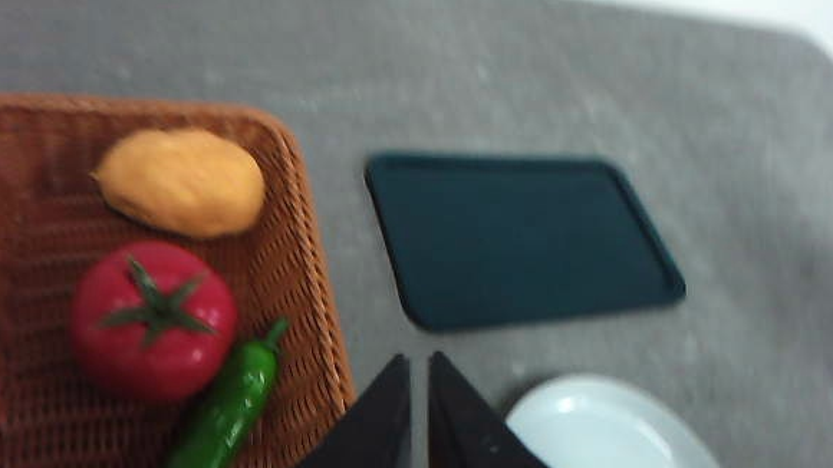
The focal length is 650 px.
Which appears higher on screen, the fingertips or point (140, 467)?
the fingertips
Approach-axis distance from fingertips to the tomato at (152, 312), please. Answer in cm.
around 17.2 centimetres
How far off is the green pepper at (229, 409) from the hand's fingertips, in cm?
around 24.4 centimetres
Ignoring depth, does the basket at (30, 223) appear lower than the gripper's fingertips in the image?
no
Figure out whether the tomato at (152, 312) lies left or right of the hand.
left
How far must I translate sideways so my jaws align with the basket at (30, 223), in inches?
left 9.1 inches
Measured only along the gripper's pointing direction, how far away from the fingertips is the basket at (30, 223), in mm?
around 258 millimetres
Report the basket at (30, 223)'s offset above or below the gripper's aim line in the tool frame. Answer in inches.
down 2.7 inches
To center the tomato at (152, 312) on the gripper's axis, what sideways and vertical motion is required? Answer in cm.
left 12.9 centimetres, down 8.2 centimetres
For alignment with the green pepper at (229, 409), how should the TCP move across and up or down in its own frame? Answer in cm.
left 9.9 centimetres, down 14.0 centimetres
